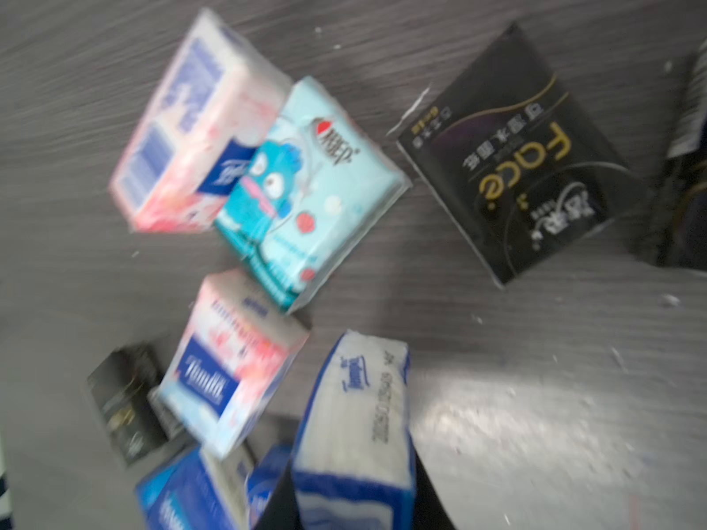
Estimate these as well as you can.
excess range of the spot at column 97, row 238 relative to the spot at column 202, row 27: 11.8cm
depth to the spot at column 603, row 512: 11.3cm
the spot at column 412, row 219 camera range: 13.0cm
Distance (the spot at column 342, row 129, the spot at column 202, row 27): 5.4cm
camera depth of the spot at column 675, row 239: 8.2cm
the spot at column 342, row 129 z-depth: 10.8cm
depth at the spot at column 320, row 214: 11.4cm
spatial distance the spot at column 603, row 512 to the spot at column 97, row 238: 31.9cm
